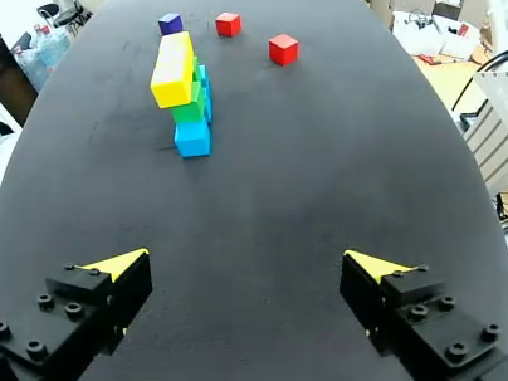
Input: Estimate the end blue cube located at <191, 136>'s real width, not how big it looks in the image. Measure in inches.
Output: 1.4 inches
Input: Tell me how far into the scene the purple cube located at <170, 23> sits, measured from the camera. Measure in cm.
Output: 41.4 centimeters
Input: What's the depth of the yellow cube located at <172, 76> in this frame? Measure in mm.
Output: 227 millimeters
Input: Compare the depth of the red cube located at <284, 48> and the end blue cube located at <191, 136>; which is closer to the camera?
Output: the end blue cube
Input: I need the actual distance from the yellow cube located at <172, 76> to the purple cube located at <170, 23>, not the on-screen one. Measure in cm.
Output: 25.8 centimeters
